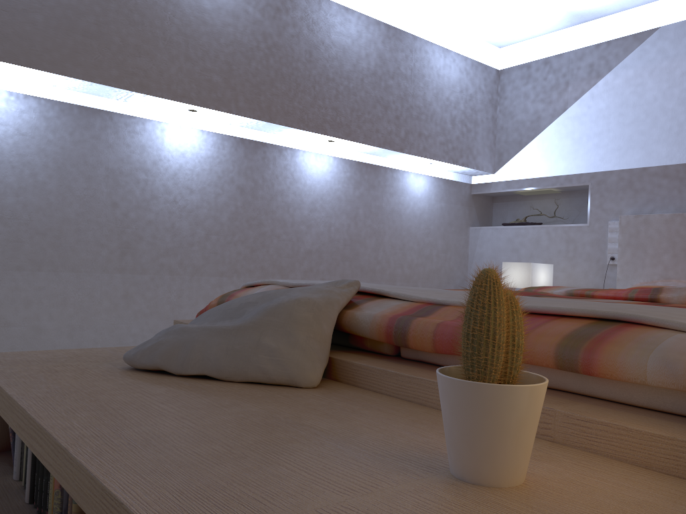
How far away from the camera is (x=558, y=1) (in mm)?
3887

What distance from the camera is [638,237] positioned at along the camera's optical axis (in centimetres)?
374

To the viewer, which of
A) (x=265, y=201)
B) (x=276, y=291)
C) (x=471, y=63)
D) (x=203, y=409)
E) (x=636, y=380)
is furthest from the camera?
(x=471, y=63)

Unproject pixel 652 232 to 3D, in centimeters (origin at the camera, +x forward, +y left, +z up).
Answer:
(367, -192, 15)

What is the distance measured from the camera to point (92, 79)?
9.06 ft

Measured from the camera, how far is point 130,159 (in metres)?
3.10

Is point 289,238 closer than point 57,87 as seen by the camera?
No

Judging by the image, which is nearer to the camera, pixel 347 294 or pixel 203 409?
pixel 203 409

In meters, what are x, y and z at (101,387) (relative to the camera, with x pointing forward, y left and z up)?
(1.19, 0.48, -0.26)

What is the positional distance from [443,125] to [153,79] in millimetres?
2167

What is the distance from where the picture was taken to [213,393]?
1181 mm

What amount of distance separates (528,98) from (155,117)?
2.80 metres

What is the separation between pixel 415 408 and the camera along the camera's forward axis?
3.73 ft

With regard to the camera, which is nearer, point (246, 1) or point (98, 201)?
point (98, 201)

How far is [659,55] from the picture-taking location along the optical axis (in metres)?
3.79

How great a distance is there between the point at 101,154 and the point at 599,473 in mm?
2823

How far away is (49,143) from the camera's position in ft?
9.36

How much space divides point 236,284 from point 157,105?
109 cm

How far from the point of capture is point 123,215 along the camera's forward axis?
3.08 m

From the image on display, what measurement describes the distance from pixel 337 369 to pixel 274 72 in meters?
2.44

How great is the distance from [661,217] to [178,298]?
292 cm

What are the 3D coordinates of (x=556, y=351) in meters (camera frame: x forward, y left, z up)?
(1.05, -0.38, -0.17)

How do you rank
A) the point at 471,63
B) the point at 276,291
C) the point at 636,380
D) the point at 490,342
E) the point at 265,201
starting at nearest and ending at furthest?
the point at 490,342
the point at 636,380
the point at 276,291
the point at 265,201
the point at 471,63
